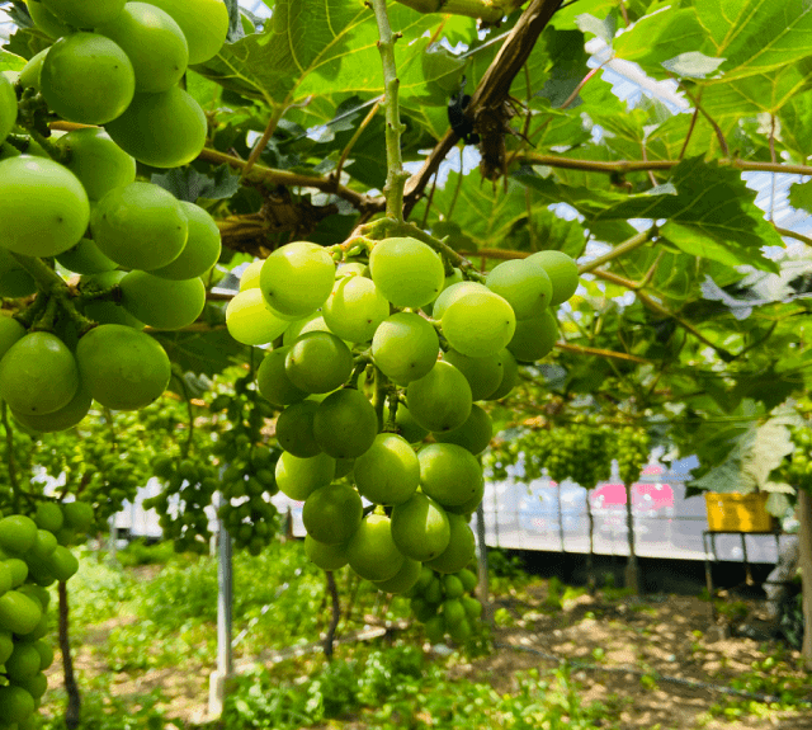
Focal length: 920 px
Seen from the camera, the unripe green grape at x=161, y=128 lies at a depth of 27.1 cm.
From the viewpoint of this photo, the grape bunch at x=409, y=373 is 28.8 cm away.
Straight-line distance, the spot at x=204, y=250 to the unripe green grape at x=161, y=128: 3.8 cm.
